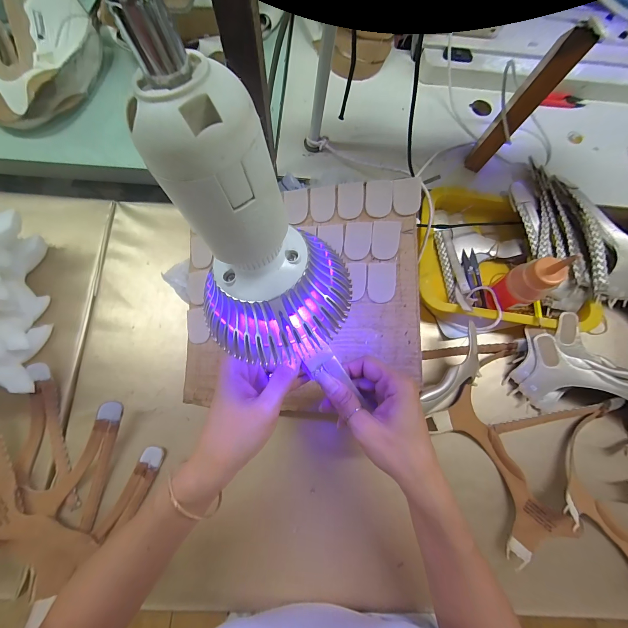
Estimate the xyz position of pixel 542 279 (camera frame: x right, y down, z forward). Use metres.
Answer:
(0.259, -0.039, 0.328)

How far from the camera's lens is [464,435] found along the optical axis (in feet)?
1.266

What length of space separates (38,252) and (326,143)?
447mm

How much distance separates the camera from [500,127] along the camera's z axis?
0.375 meters

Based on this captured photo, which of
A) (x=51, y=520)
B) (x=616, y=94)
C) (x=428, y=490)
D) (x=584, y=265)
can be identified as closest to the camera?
(x=428, y=490)

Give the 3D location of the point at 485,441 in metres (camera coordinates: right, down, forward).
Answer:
(0.225, 0.167, 0.380)

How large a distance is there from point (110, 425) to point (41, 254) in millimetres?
275

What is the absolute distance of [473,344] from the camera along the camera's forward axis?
0.363 m

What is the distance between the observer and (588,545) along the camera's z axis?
353mm

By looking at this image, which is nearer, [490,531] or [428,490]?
[428,490]

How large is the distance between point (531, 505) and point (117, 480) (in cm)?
51.9

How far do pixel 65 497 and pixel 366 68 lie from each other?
754 millimetres

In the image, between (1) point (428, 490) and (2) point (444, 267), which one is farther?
(2) point (444, 267)

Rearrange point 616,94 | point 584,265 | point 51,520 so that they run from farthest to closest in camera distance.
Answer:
point 616,94, point 584,265, point 51,520

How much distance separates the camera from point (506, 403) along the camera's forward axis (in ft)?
1.318

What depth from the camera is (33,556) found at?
1.074 ft

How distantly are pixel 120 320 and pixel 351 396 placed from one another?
1.144 ft

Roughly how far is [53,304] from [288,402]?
365 mm

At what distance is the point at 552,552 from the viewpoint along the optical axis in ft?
1.123

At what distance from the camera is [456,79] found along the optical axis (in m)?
0.484

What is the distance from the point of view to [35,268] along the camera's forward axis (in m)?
0.418

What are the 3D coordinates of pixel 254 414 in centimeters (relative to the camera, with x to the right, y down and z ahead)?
(-4.5, 7.7, 22.0)

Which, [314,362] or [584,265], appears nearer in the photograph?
[314,362]
